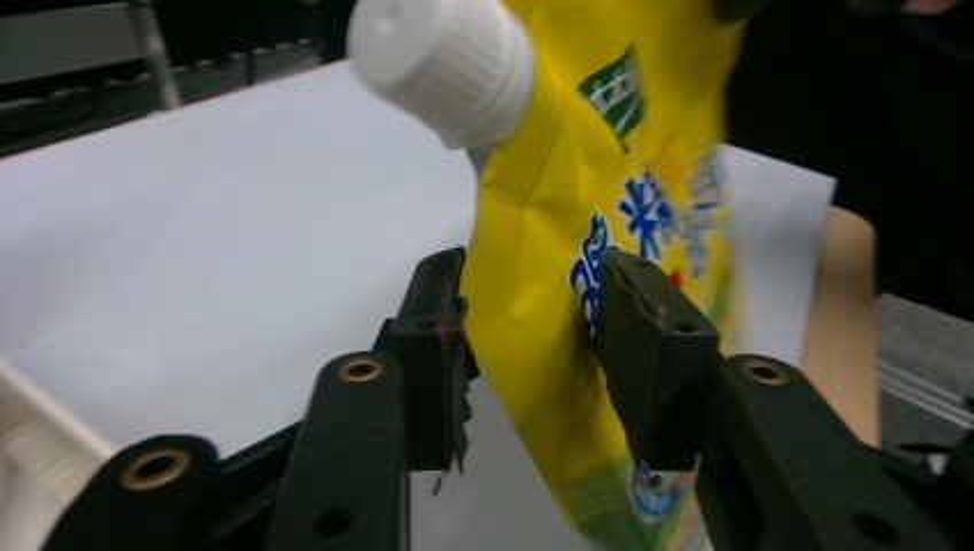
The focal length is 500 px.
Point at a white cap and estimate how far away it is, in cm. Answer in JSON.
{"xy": [442, 53], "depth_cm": 7.5}
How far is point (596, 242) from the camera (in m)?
0.099
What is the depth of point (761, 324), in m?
0.289
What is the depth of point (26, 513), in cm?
16.6
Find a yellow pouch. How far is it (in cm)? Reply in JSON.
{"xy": [600, 180], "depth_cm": 11.8}
